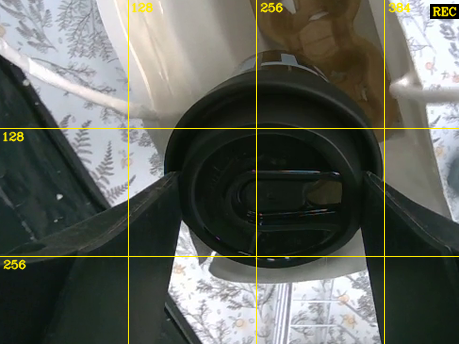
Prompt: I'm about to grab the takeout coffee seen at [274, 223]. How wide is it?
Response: ~3.1 inches

